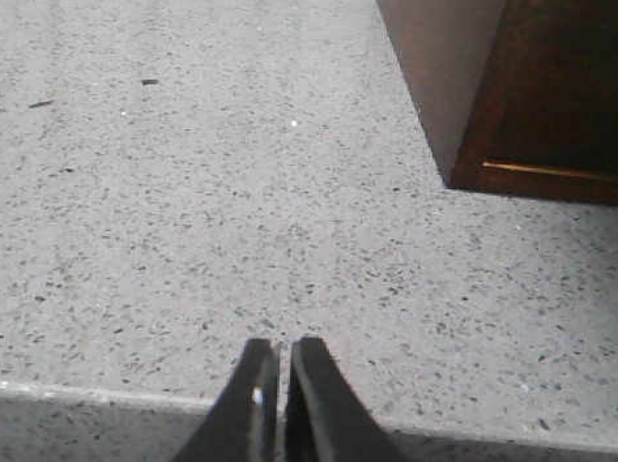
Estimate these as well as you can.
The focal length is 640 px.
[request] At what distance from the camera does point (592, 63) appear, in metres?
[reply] about 0.232 metres
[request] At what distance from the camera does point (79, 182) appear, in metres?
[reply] about 0.229 metres
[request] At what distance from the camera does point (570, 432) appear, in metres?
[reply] about 0.175 metres
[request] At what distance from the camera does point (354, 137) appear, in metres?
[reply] about 0.286 metres
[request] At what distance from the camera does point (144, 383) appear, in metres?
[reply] about 0.166 metres
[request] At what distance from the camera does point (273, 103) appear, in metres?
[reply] about 0.302 metres
